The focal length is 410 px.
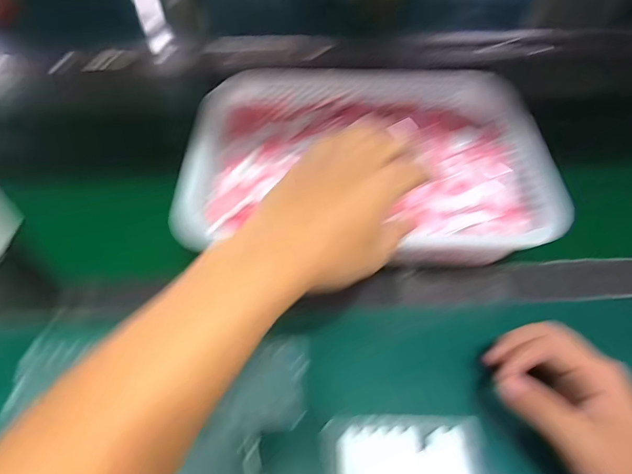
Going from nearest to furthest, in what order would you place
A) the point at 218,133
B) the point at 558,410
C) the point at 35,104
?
1. the point at 558,410
2. the point at 218,133
3. the point at 35,104

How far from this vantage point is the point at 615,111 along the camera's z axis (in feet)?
3.659

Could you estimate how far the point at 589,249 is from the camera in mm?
1409

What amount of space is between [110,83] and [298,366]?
26.35 inches

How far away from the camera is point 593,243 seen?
4.536ft

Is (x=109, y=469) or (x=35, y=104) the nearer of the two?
(x=109, y=469)

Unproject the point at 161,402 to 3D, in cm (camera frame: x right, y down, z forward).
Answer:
(-6.8, 7.3, 18.3)

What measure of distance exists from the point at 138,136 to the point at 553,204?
73.7 cm

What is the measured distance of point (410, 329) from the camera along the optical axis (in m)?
0.439

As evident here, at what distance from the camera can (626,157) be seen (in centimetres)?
106.3

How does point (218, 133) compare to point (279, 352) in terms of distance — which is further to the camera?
point (218, 133)

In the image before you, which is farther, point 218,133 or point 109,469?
point 218,133

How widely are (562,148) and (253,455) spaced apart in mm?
1401

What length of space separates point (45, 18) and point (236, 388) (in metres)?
2.138

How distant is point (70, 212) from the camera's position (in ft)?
2.460

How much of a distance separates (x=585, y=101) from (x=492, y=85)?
952mm

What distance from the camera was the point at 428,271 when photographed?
43.5 centimetres

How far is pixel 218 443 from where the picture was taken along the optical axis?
12.95 inches

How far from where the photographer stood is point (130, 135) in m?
0.810

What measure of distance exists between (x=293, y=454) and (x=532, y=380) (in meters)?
0.192

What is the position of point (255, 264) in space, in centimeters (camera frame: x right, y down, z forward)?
(-3.2, 1.4, 22.1)

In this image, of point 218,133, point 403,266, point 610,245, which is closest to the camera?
point 403,266

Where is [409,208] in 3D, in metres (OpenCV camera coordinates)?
(0.093, -0.028, 0.411)
